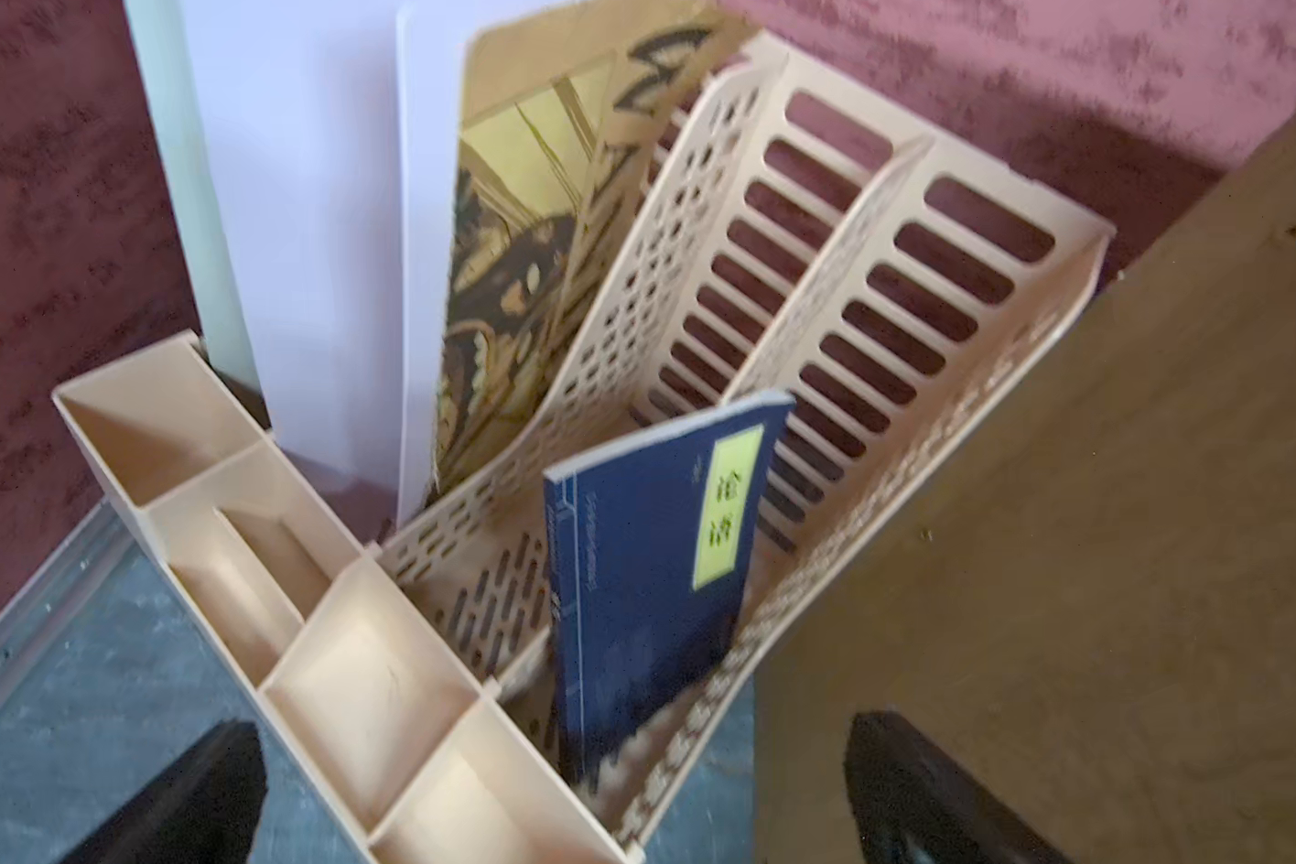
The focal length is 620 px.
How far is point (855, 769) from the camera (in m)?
0.094
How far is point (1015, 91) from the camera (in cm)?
36.2
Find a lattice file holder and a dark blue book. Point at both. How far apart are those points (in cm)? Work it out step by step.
Lattice file holder: pixel (767, 270), depth ≈ 37.2 cm
Dark blue book: pixel (651, 502), depth ≈ 28.2 cm
Offset in the image plane ≈ 14.4 cm
Depth offset = 37.2 − 28.2 = 9.0 cm
Distance = √(offset in the image plane² + depth offset²) = √(14.4² + 9.0²) = 17.0 cm
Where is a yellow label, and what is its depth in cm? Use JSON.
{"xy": [737, 449], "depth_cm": 29.8}
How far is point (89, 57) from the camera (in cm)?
29.9
